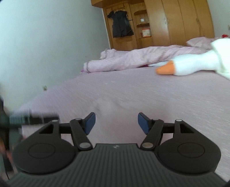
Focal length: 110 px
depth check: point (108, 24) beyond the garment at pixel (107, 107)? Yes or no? yes
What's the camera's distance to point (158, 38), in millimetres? 2150 mm
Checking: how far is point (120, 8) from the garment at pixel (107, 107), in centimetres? 327.6 cm
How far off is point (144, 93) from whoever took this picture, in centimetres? 46.0 cm
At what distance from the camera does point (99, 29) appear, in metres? 2.634 m
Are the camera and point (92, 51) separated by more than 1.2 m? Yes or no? yes
